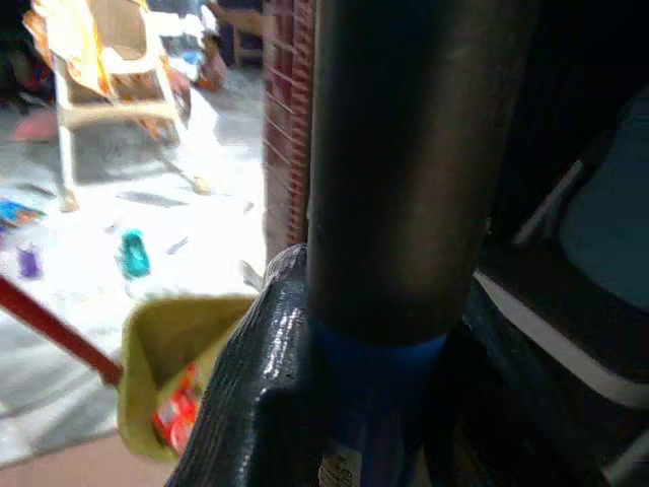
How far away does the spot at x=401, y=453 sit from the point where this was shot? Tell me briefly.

About 7.0 cm from the camera.

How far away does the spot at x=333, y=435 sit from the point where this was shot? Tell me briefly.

About 6.7 cm from the camera.

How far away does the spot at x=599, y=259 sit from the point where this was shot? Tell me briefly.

About 84.7 cm from the camera.

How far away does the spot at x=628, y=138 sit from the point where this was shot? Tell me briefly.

About 83.4 cm from the camera.

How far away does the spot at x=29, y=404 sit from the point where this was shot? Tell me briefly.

About 93.5 cm from the camera.

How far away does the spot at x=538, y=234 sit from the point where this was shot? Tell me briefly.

About 99.6 cm from the camera.

